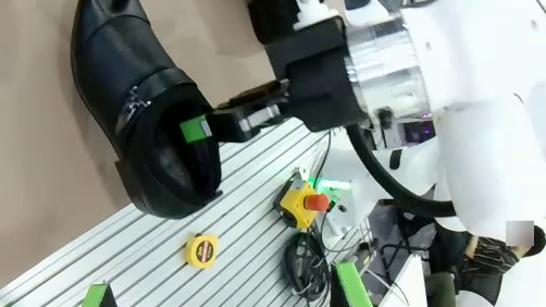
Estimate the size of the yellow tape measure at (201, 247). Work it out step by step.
True size ≈ 6.0 cm
Endpoints: (201, 234), (201, 268)
Size in pixels = 268 - 234 = 34 px
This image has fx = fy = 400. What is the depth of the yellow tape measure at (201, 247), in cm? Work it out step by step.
Depth = focal length * true size / size in pixels = 400 * 6.0 / 34 = 70.6 cm
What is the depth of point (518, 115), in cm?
25.1
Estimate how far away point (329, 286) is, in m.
0.93
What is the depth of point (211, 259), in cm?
70.1
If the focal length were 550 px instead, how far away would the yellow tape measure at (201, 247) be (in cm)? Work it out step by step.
Depth = focal length * true size / size in pixels = 550 * 6.0 / 34 = 97.1 cm
